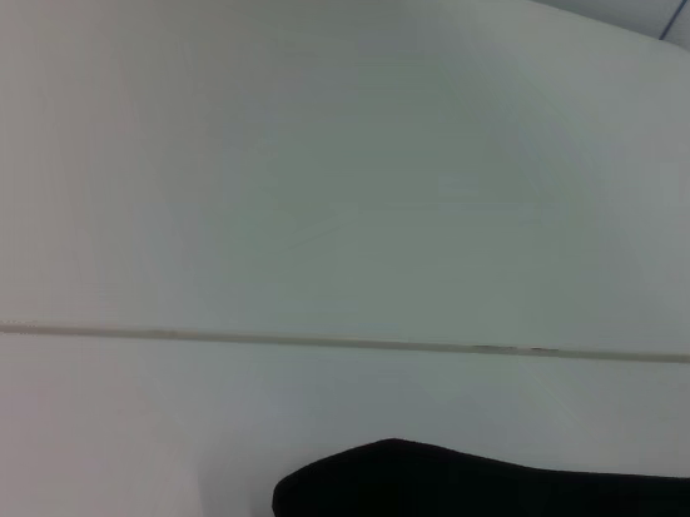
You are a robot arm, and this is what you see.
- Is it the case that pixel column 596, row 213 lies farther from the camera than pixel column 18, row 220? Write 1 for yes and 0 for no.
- 1
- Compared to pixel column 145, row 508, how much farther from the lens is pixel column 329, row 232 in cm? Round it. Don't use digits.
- fourteen centimetres
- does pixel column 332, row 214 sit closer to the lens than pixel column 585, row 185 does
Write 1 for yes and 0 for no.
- 1
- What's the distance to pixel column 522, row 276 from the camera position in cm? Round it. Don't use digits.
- thirty-nine centimetres
